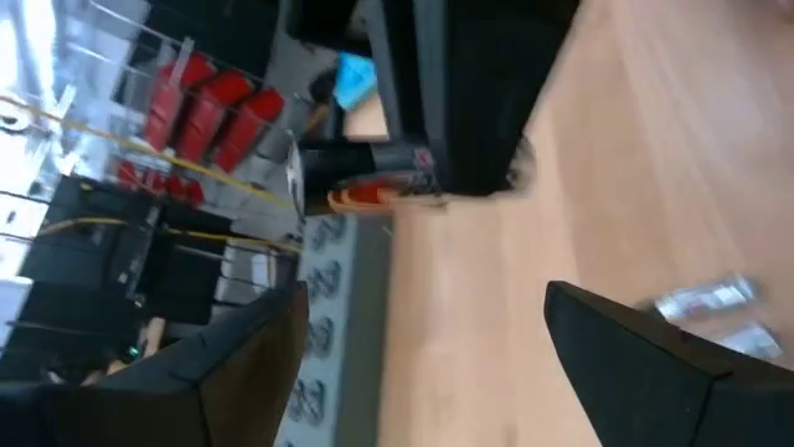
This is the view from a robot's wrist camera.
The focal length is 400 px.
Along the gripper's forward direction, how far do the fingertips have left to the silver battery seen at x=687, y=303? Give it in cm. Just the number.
4.2

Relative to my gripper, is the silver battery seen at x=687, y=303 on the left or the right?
right

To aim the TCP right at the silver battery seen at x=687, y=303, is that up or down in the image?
down

